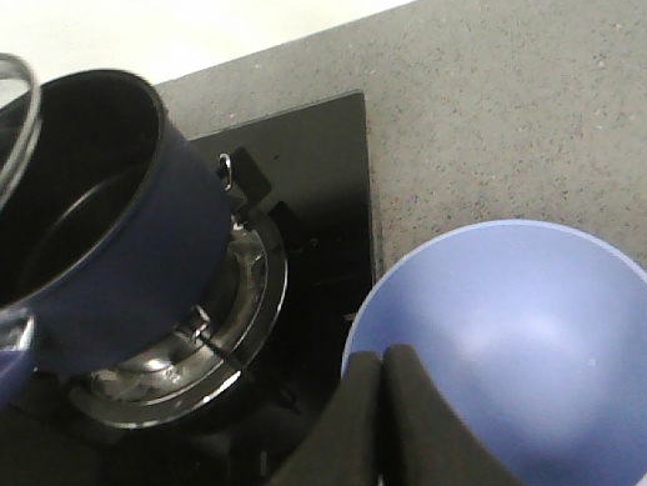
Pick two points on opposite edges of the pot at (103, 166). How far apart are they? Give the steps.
Physical size ~ 17.1 cm
Edge pixels: (105, 70), (105, 365)
Size in the image = 365 - 70 = 295 px
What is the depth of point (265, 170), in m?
0.493
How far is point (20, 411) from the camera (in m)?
0.428
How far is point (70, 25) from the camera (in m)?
0.553
